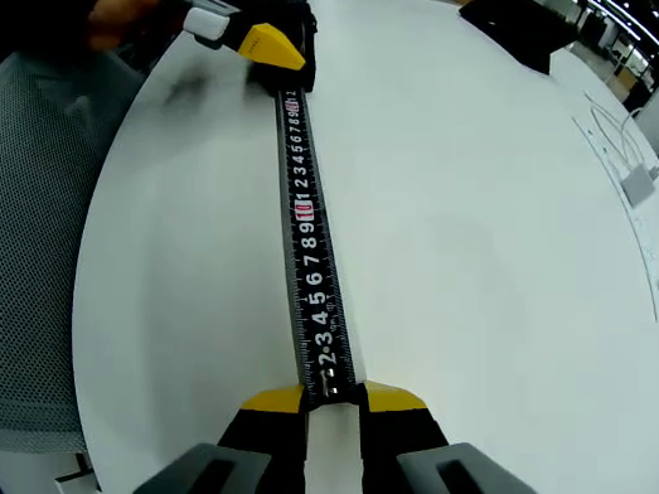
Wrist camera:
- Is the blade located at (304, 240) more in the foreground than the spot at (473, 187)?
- yes
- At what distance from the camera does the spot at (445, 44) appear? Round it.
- Its depth is about 27 cm.
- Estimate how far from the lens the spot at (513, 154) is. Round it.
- Somewhere near 18 cm.
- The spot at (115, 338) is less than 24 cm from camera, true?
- yes
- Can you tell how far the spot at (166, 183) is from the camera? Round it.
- I'd say 17 cm.
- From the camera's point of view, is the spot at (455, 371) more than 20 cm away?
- no
